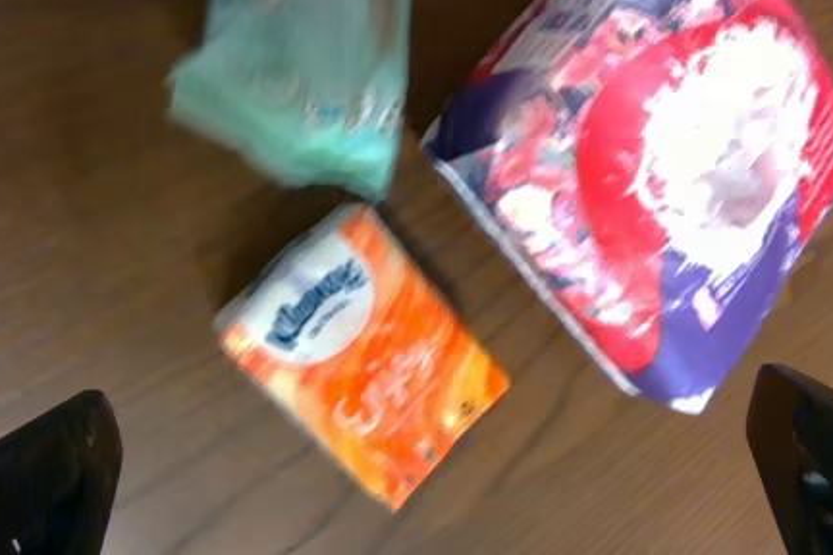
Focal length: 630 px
Hit the red-purple package sideways toward the nearest side edge of the frame. Which way is that, left or right?
right

If you crop this photo a little at a time from the top edge, which of the packet at (x=342, y=332) or the red-purple package gets cut off first?
the red-purple package

If the gripper's shell got scuffed by the red-purple package, which side, left or right in the camera's view, would the scuff least likely be on?
left

